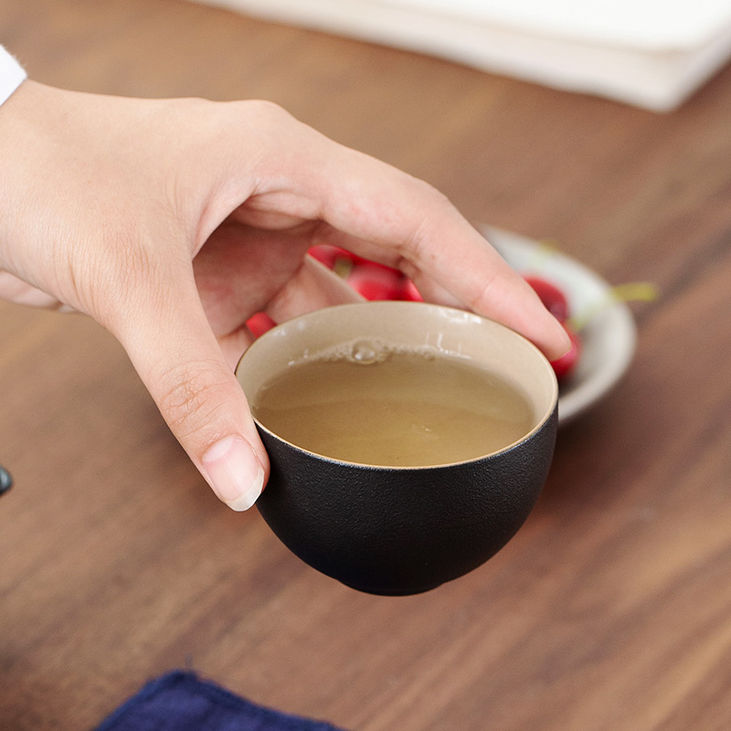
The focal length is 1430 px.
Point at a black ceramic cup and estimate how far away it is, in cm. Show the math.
Location: (404, 499)
Edges: (338, 578), (481, 318)
Size in pixels = sqrt((481 - 338)^2 + (578 - 318)^2) = 297 px
Real size: about 6.2 cm
Distance from the camera = focal length * real size / size in pixels = 1430 * 6.2 / 297 = 29.9 cm
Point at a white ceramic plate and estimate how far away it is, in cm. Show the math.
Location: (580, 298)
Edges: (516, 234), (611, 387)
Size in pixels = sqrt((611 - 516)^2 + (387 - 234)^2) = 180 px
Real size: about 5.6 cm
Distance from the camera = focal length * real size / size in pixels = 1430 * 5.6 / 180 = 44.5 cm
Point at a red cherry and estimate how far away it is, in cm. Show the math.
Location: (376, 281)
Edges: (348, 275), (400, 287)
Size in pixels = sqrt((400 - 348)^2 + (287 - 275)^2) = 53 px
Real size: about 1.7 cm
Distance from the camera = focal length * real size / size in pixels = 1430 * 1.7 / 53 = 45.9 cm
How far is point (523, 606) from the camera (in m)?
0.37
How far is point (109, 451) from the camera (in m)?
0.41
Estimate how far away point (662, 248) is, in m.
0.50
